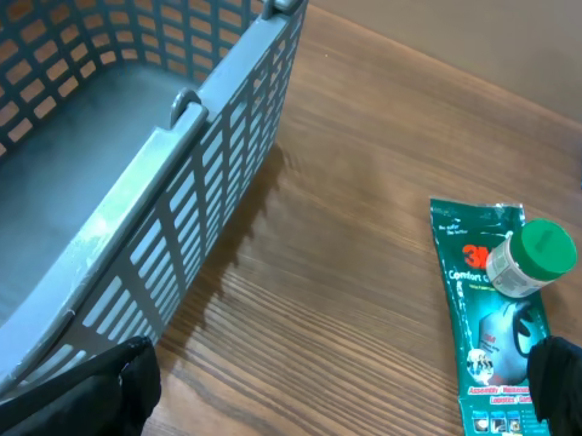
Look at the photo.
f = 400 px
how far forward along the gripper's axis is the jar near x=535, y=256 relative to the finger tips
I need it in cm.
Around 28.5 cm
Is 66 cm more than the distance from the fingertips to the packet near x=500, y=322? Reply YES or NO.
YES
In the left-right direction, how far is the jar near x=535, y=256 from the fingers, in cm?
Right by 19.6 cm
